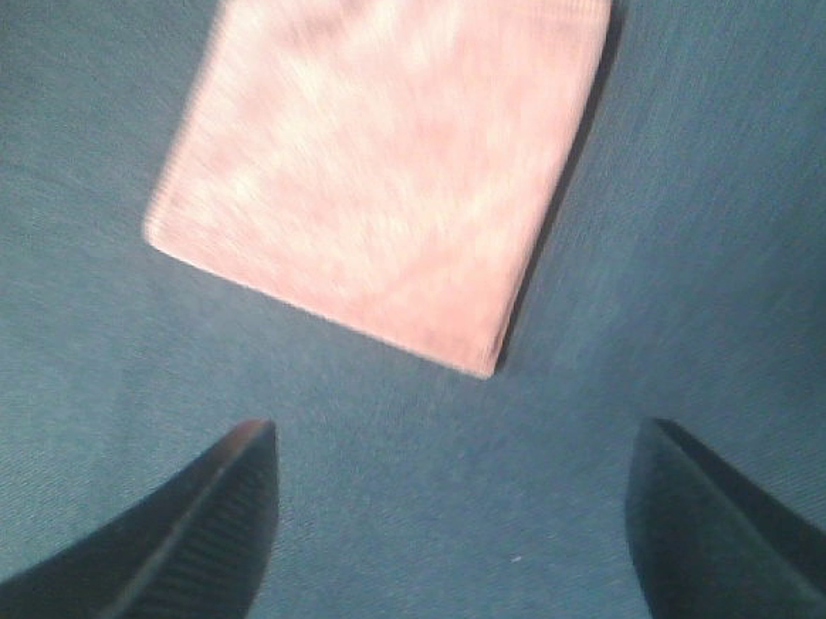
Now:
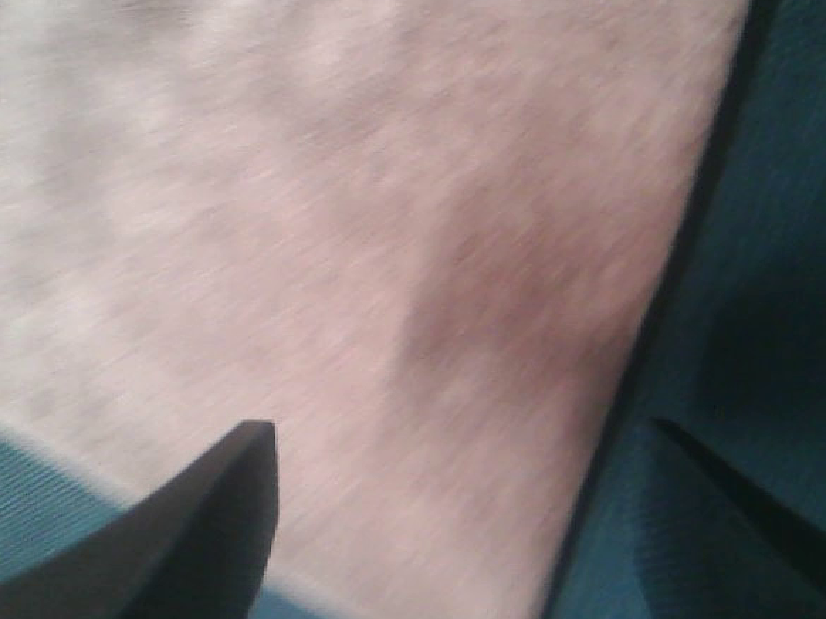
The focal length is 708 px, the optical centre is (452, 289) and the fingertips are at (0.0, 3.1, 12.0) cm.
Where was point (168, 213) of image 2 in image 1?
[313, 130]
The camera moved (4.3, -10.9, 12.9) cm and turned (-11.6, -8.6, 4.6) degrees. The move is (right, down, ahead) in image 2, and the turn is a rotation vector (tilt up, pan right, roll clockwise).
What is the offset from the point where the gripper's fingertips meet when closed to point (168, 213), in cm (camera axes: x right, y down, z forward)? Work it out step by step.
Match in image 1: (313, 130)
Lens distortion: small
Without the rotation = (313, 130) rotated by (11.6, 8.6, -4.6) degrees = (397, -17)
Disparity in y = -17 − 213 = -230 px
Pixels from centre = -17 − 289 = -306 px
Depth = (focal length × move down − pixels from centre × move ahead) ÷ disparity = (708 × (-10.9) − (-306) × 12.9) ÷ (-230) = (-7717.2 − (-3947.4)) ÷ (-230) = -3769.8 ÷ (-230) = 16.4 cm
Right of the camera = (x − centre x) × depth ÷ focal length = (168 − 452) × 16.4 ÷ 708 = -6.6 cm
Down from the camera = (y − centre y) × depth ÷ focal length = (213 − 289) × 16.4 ÷ 708 = -1.8 cm
From the fingertips = (right, down, depth) − fingertips = (-6.6, -1.8, 16.4) − (0.0, 3.1, 12.0) = (-6.6, -4.9, 4.4) cm
Between the fingers? no
